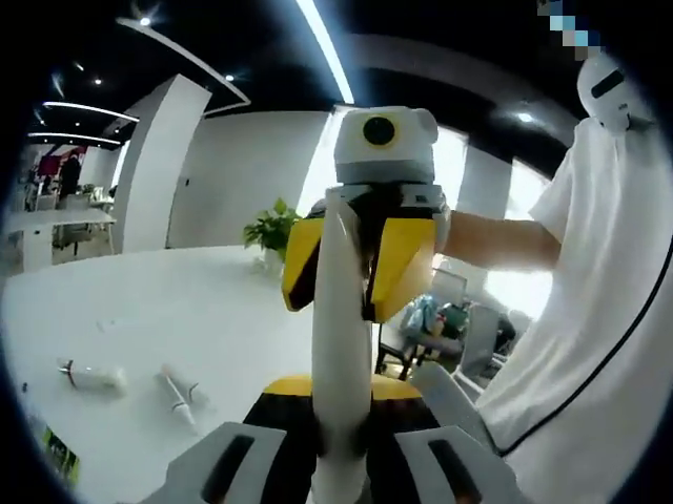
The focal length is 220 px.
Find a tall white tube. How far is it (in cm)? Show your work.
Pixel: (342, 336)
Opposite edges: (312, 347), (370, 347)
Apparent size = 370 - 312 = 58 px
True size ≈ 2.2 cm
Depth = focal length × true size / apparent size = 220 × 2.2 / 58 = 8.3 cm
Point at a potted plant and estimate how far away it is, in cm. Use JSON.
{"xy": [269, 231], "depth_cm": 102.8}
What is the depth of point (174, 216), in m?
2.681
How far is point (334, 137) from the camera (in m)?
2.403
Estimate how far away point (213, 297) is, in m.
0.652
